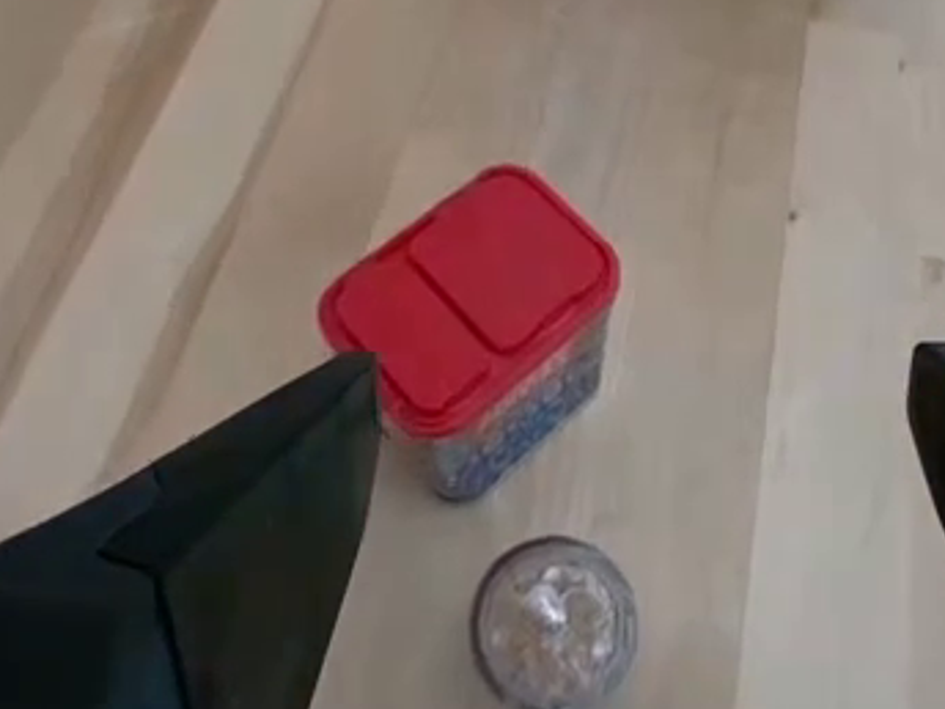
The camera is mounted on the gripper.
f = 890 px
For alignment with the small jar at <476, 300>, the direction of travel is left.
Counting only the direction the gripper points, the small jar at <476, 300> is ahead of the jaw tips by nine centimetres.
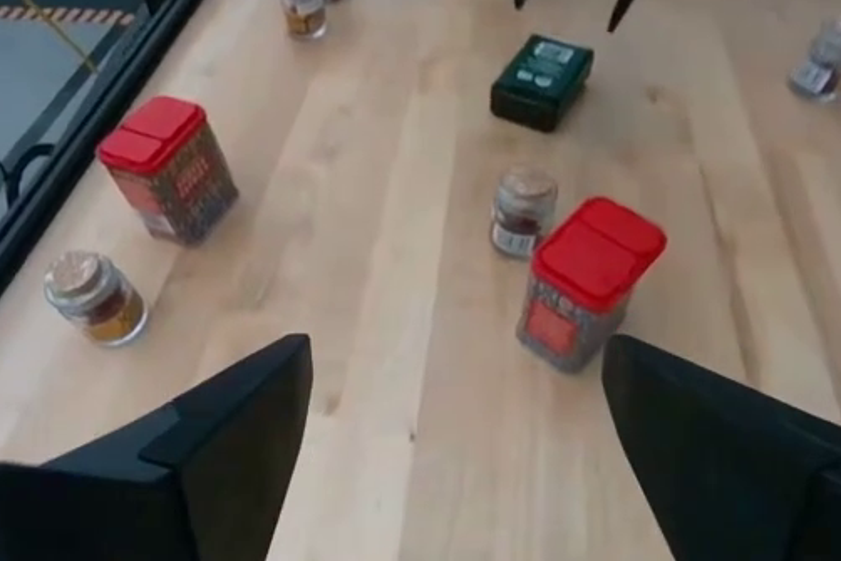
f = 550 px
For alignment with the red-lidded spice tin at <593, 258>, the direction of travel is right.
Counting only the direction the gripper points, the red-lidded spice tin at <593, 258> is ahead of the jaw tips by sixteen centimetres.
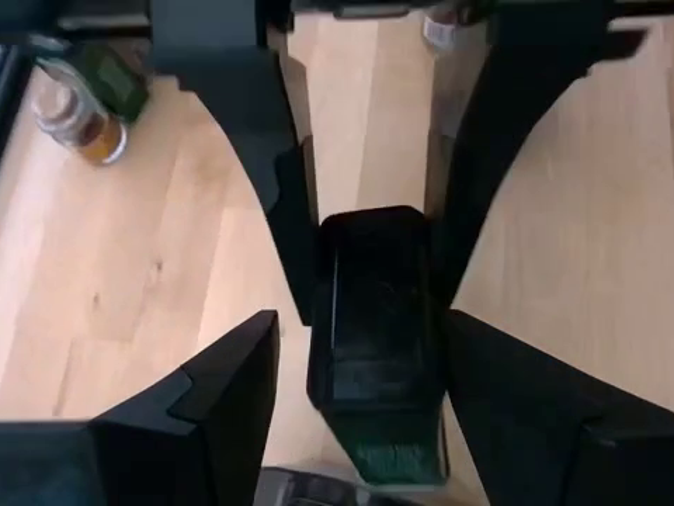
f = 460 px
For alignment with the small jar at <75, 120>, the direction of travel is left.
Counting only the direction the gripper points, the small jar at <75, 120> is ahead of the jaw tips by twenty-three centimetres.
